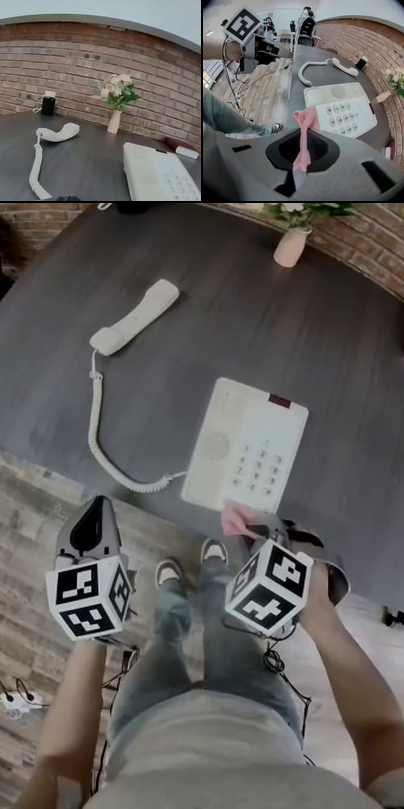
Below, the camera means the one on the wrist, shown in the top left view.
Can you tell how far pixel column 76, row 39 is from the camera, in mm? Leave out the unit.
912

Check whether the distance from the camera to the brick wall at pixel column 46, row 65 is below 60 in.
yep

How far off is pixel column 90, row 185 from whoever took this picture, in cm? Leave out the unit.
21

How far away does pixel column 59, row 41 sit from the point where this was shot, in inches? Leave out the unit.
36

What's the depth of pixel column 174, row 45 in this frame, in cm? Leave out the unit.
91

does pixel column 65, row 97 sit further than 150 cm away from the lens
nope

